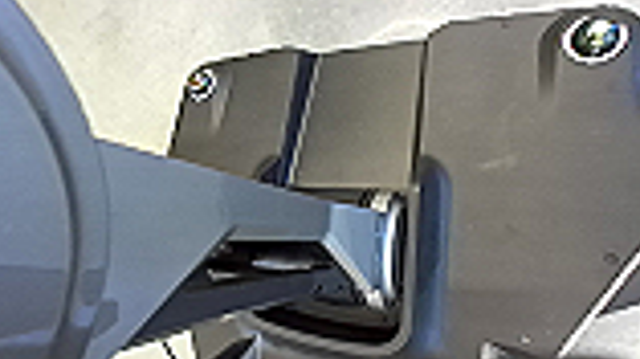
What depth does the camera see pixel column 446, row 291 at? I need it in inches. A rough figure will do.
Estimated at 15 inches.

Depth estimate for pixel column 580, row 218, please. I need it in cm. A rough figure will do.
The depth is 35 centimeters.

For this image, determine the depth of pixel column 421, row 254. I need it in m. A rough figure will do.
Depth: 0.39 meters.

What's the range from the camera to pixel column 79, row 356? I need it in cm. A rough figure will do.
The camera is 11 centimeters from pixel column 79, row 356.

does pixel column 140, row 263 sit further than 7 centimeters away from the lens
yep

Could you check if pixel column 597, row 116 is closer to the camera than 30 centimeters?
nope

